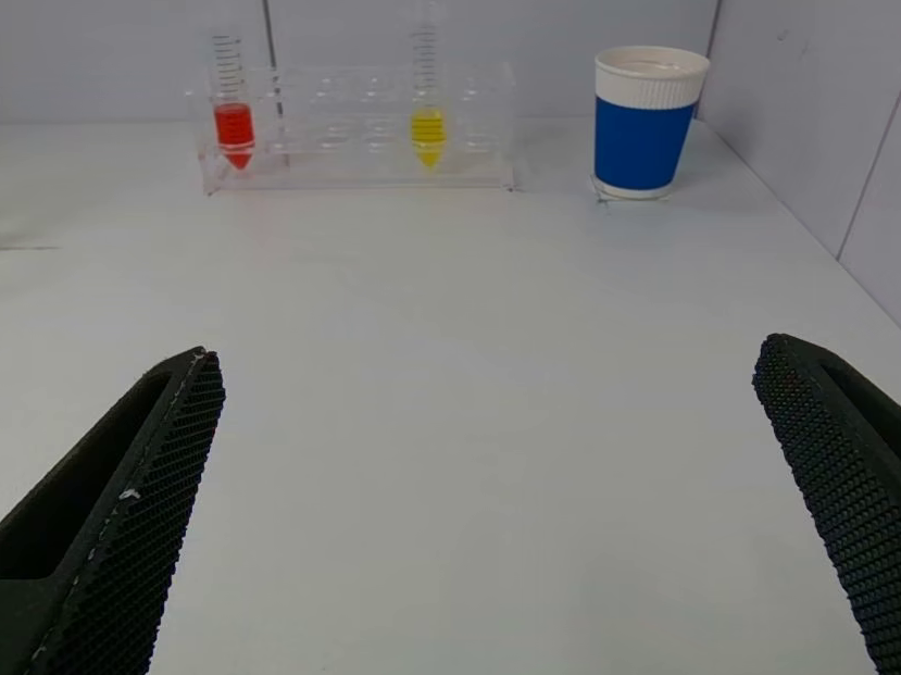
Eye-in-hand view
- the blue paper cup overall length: 111 millimetres
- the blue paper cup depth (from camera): 455 millimetres
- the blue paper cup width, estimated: 63 millimetres
